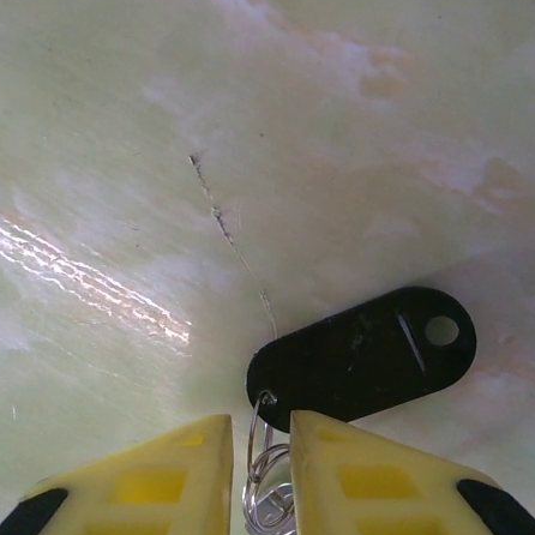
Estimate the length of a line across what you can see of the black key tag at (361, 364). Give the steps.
Physical span ≈ 2.2 cm
Endpoints: (341, 313), (380, 410)
Apparent span = √((380 − 341)² + (410 − 313)²) = 105 px
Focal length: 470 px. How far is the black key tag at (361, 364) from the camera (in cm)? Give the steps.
Distance from the camera = focal length × physical span / apparent span = 470 × 2.2 / 105 = 9.8 cm
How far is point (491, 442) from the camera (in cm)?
10.1
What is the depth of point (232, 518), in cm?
11.4
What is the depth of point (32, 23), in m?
0.09
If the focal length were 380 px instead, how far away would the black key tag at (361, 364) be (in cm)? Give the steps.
Distance from the camera = focal length × physical span / apparent span = 380 × 2.2 / 105 = 8.0 cm
